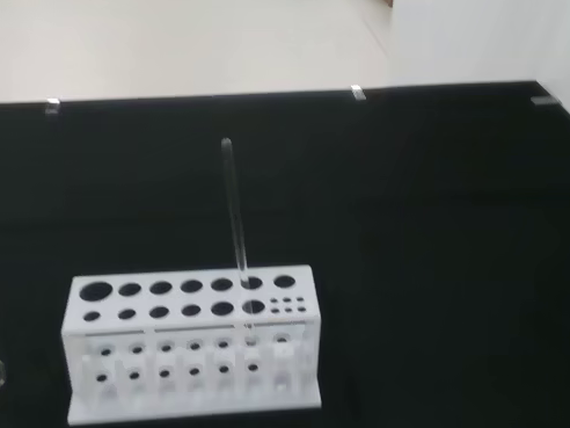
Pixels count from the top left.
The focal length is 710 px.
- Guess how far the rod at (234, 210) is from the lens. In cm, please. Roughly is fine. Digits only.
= 63
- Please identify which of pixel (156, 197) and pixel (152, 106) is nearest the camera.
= pixel (156, 197)
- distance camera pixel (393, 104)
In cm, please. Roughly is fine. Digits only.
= 116
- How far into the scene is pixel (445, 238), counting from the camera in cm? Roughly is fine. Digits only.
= 88
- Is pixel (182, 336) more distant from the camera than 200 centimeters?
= nope
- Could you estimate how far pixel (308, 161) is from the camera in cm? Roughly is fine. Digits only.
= 101
